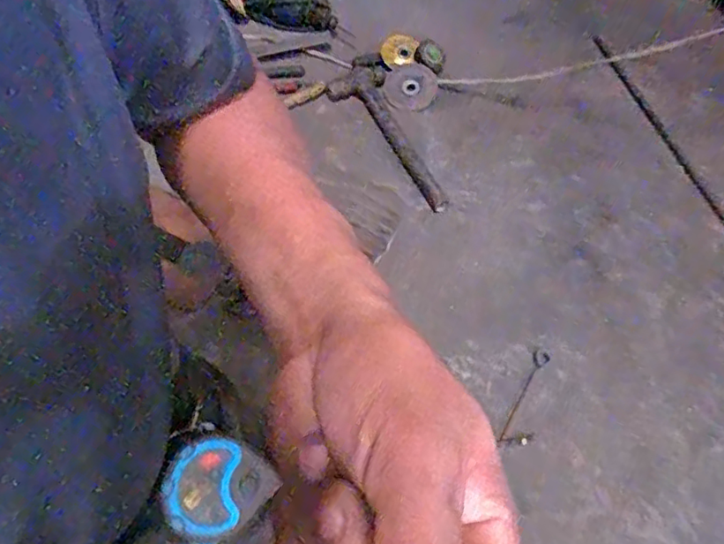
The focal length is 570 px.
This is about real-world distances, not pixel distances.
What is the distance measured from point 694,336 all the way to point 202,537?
0.70 m

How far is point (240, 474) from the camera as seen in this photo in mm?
433

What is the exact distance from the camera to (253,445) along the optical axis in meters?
0.44

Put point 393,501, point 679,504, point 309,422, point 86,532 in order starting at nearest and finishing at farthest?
point 393,501
point 309,422
point 86,532
point 679,504

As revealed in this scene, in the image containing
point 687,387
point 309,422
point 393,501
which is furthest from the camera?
point 687,387

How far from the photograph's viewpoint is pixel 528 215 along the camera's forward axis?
2.980 feet

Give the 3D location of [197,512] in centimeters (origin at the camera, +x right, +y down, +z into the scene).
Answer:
(-11.9, 17.4, 41.3)

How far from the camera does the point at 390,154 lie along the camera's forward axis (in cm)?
96.5

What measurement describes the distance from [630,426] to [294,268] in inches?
25.33

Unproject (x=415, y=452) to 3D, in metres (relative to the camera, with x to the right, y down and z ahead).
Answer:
(0.017, 0.057, 0.179)

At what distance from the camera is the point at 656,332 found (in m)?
0.80

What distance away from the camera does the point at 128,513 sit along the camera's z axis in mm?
387

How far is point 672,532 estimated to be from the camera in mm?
672

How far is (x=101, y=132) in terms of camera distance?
0.34 meters

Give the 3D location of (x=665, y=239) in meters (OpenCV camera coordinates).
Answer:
(0.463, -0.049, 0.870)

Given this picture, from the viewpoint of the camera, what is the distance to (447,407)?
7.54 inches

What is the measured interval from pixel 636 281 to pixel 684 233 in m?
0.12

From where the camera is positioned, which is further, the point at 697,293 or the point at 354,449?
the point at 697,293

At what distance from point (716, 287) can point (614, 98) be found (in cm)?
37.1

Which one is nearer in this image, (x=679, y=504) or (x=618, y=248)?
(x=679, y=504)

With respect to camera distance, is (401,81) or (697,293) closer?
(697,293)

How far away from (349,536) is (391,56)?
99.0 cm

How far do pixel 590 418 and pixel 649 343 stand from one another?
0.14 m
